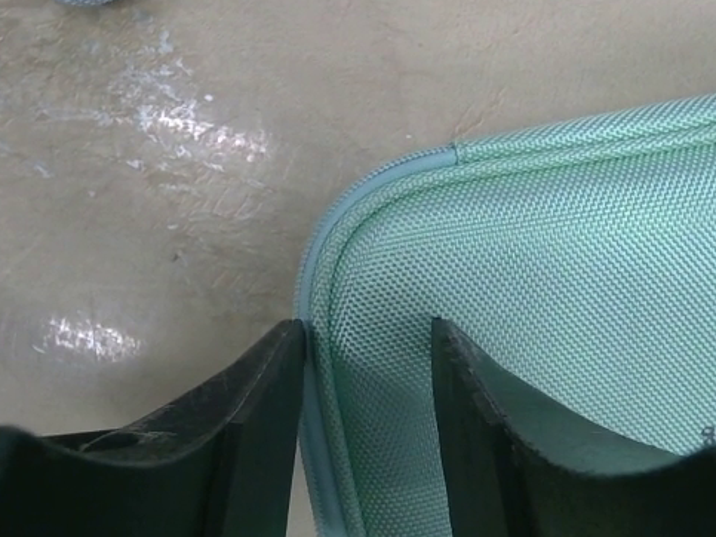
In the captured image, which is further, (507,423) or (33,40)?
(33,40)

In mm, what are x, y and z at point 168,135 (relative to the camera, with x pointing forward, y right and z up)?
(239, -77, 54)

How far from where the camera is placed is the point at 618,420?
15.8 centimetres

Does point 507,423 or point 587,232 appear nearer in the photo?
point 507,423

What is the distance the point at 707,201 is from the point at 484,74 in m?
0.113

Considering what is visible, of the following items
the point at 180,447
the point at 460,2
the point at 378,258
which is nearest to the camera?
the point at 180,447

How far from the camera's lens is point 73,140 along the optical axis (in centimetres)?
24.0

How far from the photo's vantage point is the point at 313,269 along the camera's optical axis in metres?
0.155

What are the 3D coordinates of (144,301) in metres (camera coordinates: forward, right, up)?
(0.244, -0.088, -0.014)

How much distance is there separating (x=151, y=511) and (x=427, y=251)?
0.108 m

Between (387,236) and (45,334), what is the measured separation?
0.171 meters

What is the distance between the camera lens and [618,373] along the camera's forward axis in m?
0.157

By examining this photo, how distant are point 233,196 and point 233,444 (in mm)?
176

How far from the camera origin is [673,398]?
0.523 ft

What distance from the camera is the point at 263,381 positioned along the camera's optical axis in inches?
3.94

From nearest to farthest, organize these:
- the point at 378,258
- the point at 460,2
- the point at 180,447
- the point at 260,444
1. the point at 180,447
2. the point at 260,444
3. the point at 378,258
4. the point at 460,2

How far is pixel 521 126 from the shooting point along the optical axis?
0.780 ft

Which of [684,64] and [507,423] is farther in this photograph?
[684,64]

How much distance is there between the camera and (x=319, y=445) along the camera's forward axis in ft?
0.503

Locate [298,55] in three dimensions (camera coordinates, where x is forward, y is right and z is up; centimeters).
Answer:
(23.7, -2.4, 8.7)

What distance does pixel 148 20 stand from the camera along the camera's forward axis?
0.774ft

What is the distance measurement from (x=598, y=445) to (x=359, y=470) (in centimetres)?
9.5

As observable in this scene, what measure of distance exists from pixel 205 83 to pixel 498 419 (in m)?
0.200
